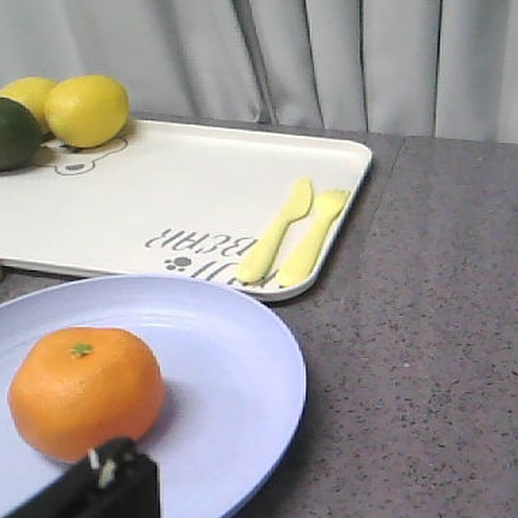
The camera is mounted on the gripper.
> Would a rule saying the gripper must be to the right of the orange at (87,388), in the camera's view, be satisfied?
Yes.
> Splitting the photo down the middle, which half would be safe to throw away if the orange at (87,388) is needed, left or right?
Right.
